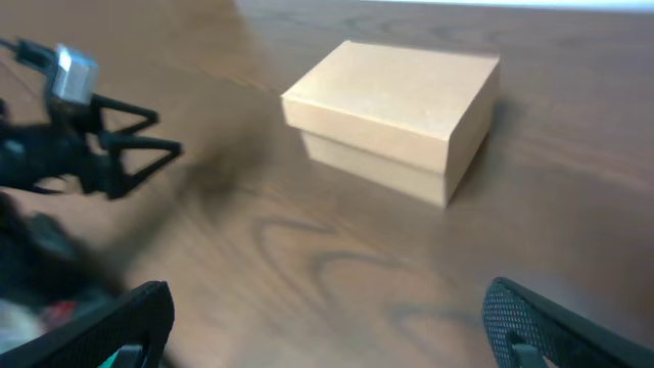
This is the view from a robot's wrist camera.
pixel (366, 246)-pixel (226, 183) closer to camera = pixel (366, 246)
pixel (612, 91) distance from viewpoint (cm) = 39.9
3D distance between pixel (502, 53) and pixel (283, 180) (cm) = 38.0
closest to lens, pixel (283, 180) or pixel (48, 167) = pixel (48, 167)
